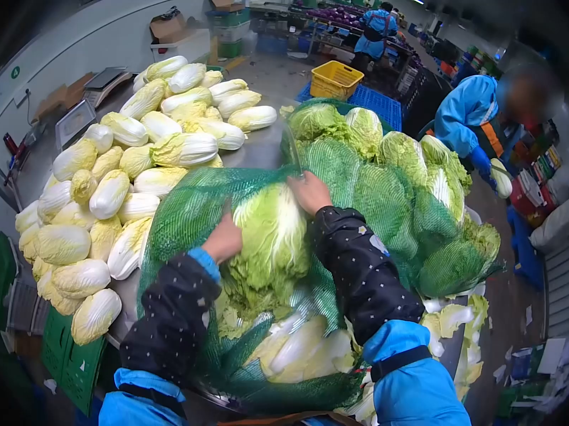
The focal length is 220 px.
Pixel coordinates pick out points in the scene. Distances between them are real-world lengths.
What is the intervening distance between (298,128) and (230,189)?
0.262 metres

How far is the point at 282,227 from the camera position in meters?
0.383

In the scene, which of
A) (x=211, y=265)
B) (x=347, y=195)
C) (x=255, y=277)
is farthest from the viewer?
(x=347, y=195)

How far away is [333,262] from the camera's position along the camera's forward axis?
33.1cm

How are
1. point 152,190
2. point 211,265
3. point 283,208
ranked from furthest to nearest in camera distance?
point 152,190, point 283,208, point 211,265

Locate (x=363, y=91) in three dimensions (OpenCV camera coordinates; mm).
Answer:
(1067, -1678, 2534)

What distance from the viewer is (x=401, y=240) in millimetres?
493

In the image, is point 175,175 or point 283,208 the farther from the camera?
point 175,175

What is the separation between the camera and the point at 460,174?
57.5 centimetres

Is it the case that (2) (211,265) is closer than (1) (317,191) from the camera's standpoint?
Yes

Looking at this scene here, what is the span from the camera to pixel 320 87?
1.993 meters

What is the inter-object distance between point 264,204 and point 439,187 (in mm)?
449

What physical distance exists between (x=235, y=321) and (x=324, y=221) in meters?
0.313

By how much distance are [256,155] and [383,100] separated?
104.06 inches

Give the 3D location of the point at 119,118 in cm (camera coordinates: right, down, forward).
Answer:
(-52.4, -29.1, 49.2)

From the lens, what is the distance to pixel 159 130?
1.962 ft

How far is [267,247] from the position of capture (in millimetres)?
364

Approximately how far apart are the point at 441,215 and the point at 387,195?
0.505 feet

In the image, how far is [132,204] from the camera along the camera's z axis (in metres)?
0.518

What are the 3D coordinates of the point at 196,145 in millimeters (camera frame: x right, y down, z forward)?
(-254, -192, 574)

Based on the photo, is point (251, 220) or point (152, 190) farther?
point (152, 190)

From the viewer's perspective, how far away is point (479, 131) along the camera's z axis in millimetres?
686

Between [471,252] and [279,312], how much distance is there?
0.523 metres
